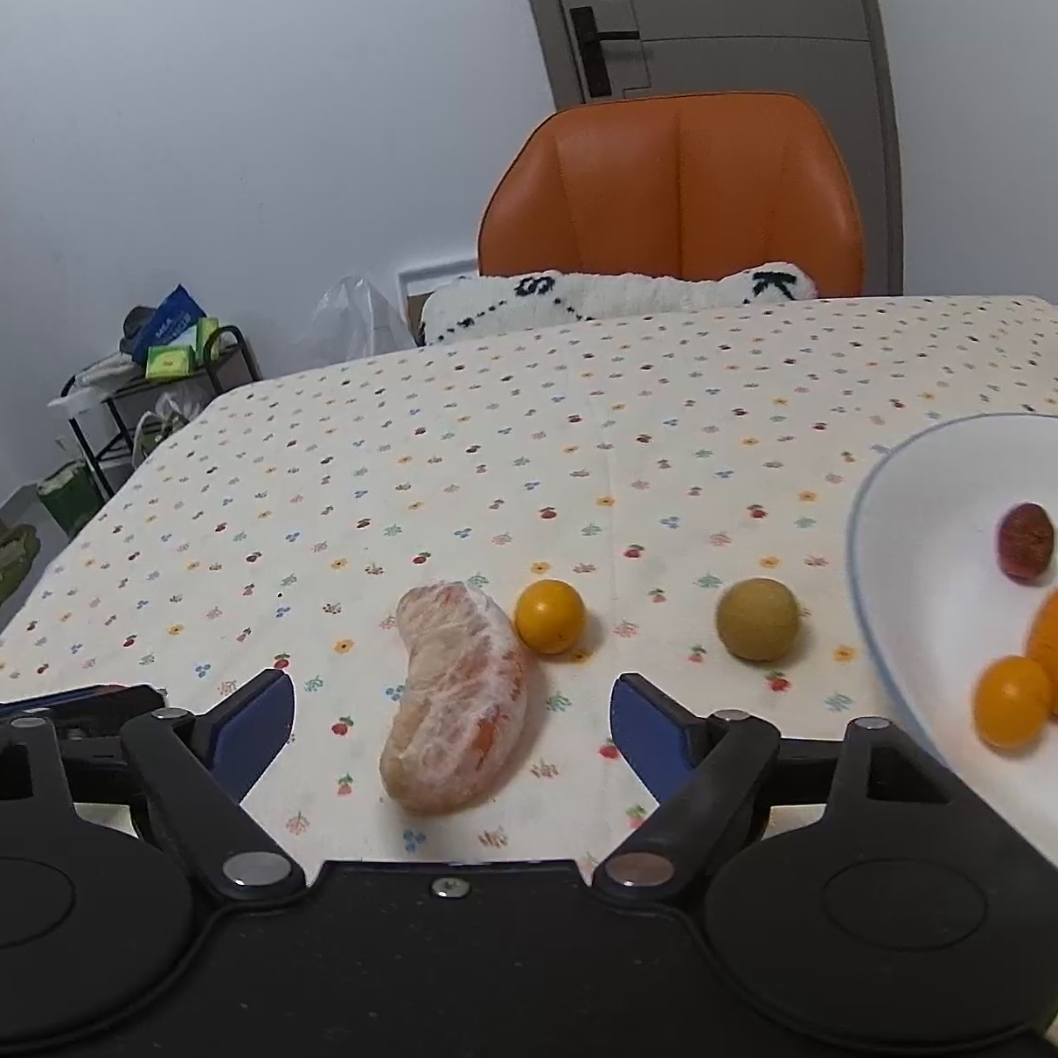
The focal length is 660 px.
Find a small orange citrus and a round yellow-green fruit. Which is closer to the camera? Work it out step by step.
Small orange citrus: at (550, 615), depth: about 20.6 cm
Round yellow-green fruit: at (757, 619), depth: about 18.0 cm
Depths: 18.0 < 20.6
Closer to the camera: round yellow-green fruit
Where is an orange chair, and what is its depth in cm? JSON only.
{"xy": [677, 193], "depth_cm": 67.6}
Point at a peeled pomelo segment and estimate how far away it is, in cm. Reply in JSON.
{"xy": [455, 706], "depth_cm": 18.3}
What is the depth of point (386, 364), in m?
0.48
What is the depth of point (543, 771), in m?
0.18
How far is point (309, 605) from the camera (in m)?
0.27
